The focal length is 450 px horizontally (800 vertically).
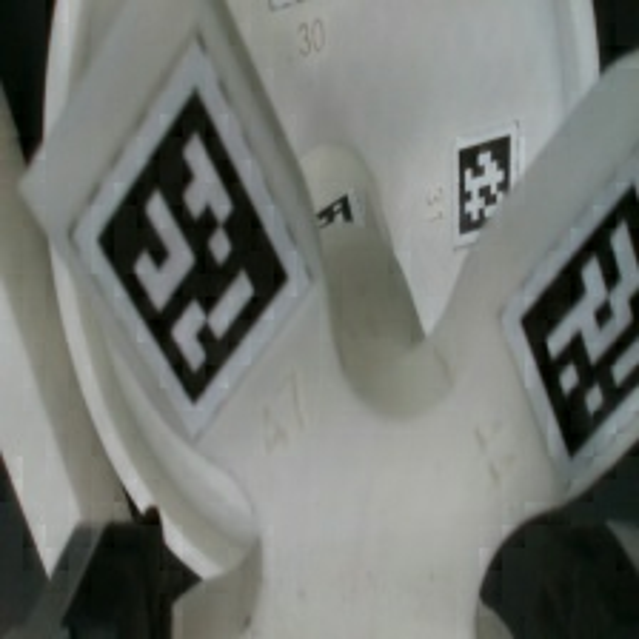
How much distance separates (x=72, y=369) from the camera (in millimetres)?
184

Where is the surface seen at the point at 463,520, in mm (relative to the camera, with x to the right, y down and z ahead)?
(25, 21, 82)

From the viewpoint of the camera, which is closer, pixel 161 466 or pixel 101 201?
pixel 101 201

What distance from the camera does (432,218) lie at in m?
0.183

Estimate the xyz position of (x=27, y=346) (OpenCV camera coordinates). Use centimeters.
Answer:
(-10.8, 0.7, 16.4)

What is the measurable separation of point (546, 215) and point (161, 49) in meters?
0.057

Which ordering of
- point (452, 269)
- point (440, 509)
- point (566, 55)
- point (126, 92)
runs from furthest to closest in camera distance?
point (452, 269)
point (566, 55)
point (440, 509)
point (126, 92)

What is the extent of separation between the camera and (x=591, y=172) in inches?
2.61

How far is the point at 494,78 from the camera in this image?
0.171 m

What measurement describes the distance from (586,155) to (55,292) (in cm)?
18.4

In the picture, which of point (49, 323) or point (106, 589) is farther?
point (49, 323)

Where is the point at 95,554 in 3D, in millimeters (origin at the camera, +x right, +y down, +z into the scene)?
(-36, 21, 71)

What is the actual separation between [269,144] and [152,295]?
0.071 feet

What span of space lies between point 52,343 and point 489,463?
0.166 meters

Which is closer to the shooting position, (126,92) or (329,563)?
(126,92)

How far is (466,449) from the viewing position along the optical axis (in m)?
0.078

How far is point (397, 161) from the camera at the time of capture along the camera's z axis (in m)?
0.177

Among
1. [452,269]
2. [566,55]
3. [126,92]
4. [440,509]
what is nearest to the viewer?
[126,92]

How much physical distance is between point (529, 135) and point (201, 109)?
15.2 centimetres

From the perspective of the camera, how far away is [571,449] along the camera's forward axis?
77 millimetres

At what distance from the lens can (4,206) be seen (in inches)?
6.31

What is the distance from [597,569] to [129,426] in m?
0.174

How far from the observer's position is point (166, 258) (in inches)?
2.61
